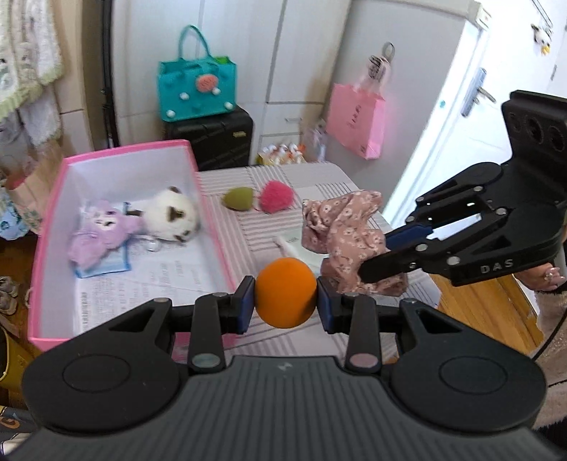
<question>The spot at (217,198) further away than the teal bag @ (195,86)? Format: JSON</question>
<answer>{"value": false}</answer>
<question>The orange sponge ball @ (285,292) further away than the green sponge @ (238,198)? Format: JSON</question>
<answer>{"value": false}</answer>
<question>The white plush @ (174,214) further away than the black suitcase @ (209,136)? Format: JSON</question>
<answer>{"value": false}</answer>
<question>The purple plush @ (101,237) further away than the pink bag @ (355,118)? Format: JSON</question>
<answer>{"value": false}</answer>
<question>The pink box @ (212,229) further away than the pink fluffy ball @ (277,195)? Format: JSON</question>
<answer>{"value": false}</answer>
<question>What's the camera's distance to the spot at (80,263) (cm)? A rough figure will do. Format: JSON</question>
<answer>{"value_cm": 27}</answer>
